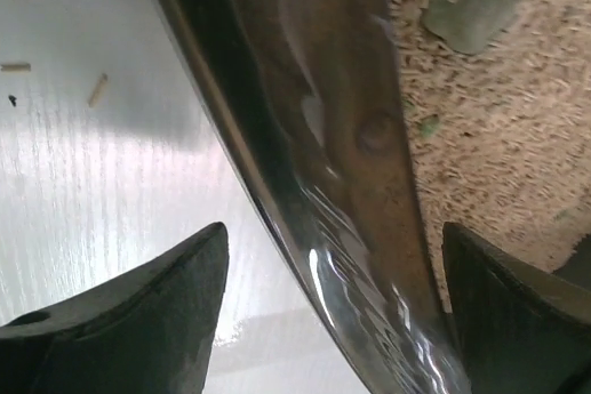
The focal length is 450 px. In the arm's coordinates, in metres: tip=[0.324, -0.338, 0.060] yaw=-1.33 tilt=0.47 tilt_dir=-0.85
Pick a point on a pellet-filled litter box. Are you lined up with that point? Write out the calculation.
Pellet-filled litter box: pixel (549, 18)
Going straight down, the gripper lands at: (334, 234)
Offset right in the image ≈ 0.091 m
Offset up in the image ≈ 0.054 m
Image right, in the arm's axes = (cos(yaw), sin(yaw)) = (cos(-1.33), sin(-1.33)) = (0.238, -0.971)
Image up, in the arm's axes = (-sin(yaw), cos(yaw)) = (0.971, 0.238)
Move = offset right × image right + offset up × image up = 0.091 × (0.238, -0.971) + 0.054 × (0.971, 0.238) = (0.074, -0.076) m
Goal = tip + move = (0.324, -0.338) + (0.074, -0.076) = (0.398, -0.414) m
Length of the move = √(0.074² + (-0.076)²) = 0.106 m
Lined up (within 0.02 m)? 0.106 ≥ 0.02, so no
